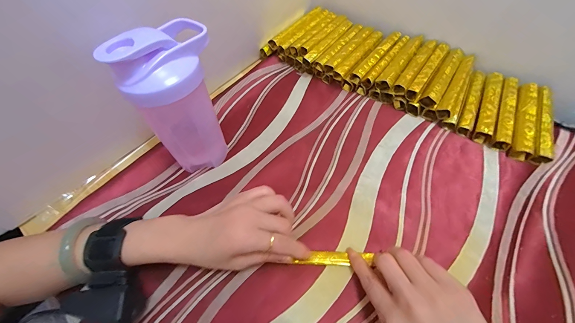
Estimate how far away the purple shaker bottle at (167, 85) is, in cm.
31.6
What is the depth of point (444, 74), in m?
0.39
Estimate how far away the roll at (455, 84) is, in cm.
39.1
